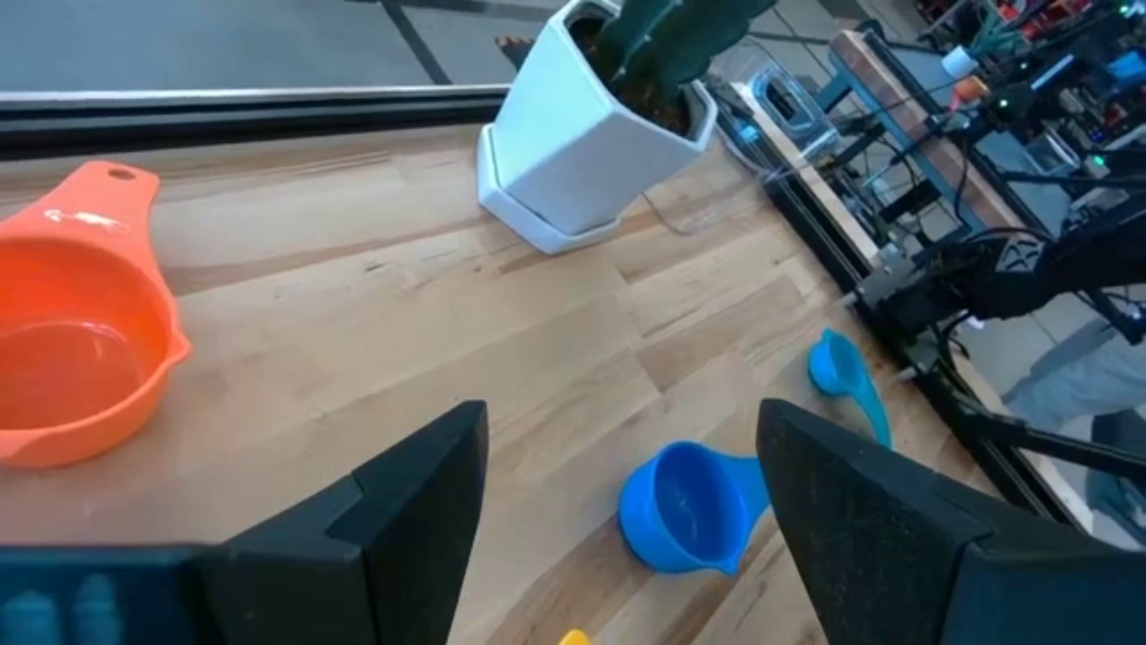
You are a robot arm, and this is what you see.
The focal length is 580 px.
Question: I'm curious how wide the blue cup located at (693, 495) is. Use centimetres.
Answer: roughly 8.4 centimetres

